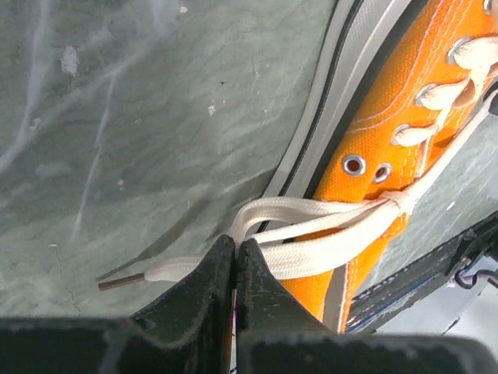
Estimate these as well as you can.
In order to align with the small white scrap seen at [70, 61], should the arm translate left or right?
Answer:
Left, no doubt.
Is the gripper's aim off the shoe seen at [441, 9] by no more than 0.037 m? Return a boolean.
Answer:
false
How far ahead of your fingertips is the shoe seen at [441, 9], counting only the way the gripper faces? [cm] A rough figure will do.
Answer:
4 cm more.
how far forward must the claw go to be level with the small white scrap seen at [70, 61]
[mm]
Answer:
10 mm more.
